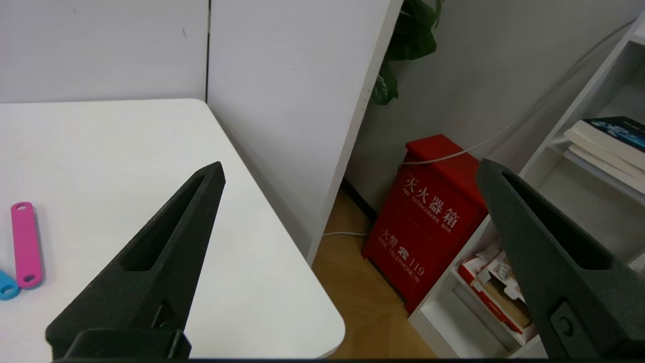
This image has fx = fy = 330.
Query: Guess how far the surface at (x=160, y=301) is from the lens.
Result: It's about 3.0 inches away.
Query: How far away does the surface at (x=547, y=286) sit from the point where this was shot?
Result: Depth: 3.3 inches.
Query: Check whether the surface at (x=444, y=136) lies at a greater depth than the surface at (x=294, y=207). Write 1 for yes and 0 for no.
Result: 1
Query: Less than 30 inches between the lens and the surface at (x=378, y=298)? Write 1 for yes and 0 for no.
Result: 0
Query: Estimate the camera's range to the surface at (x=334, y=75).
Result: Maybe 18.5 inches.
